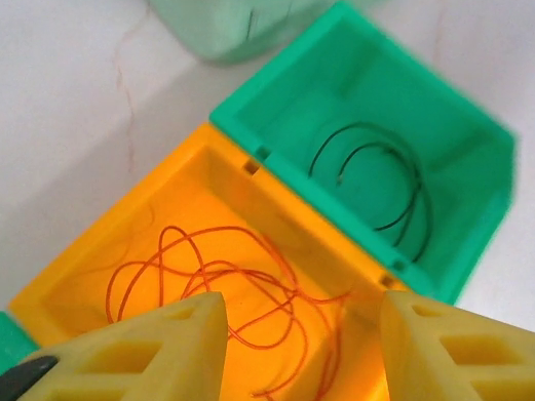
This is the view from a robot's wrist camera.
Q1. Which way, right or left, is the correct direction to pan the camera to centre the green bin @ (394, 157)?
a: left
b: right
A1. b

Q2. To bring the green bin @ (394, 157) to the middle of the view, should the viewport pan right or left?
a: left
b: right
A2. b

